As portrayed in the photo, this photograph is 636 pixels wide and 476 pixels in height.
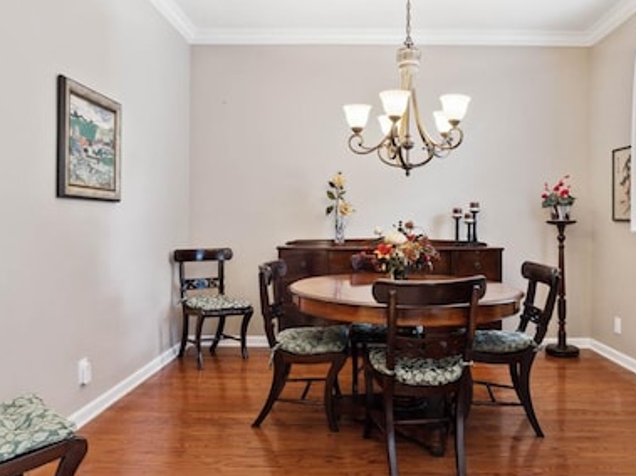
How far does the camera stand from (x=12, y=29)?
2.38 m

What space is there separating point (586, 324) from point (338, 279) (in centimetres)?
268

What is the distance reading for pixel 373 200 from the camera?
4.70 m

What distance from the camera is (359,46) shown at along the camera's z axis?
4615mm

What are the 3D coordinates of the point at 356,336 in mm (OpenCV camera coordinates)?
(236, 576, 3094)

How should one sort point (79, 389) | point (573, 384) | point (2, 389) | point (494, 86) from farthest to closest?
point (494, 86) > point (573, 384) > point (79, 389) > point (2, 389)

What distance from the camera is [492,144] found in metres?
4.59

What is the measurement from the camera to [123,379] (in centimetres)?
354

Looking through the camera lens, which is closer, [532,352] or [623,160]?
[532,352]

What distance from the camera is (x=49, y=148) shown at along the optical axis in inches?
105

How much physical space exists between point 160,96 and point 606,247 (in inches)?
152

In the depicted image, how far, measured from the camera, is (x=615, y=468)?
238 cm

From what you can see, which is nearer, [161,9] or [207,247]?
[161,9]

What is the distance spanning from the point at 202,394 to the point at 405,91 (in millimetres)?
2310

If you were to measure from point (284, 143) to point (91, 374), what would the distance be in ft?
8.20

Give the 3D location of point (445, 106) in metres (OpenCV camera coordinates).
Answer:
(0.72, -0.74, 2.85)

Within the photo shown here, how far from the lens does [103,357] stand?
3.28 meters

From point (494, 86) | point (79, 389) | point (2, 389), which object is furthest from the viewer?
point (494, 86)

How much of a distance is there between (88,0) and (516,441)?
3.37 metres

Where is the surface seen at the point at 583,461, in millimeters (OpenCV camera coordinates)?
(1272, 1069, 2452)

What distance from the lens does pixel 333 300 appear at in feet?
8.21

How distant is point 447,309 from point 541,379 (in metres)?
1.87

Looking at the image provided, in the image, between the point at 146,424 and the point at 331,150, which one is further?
the point at 331,150
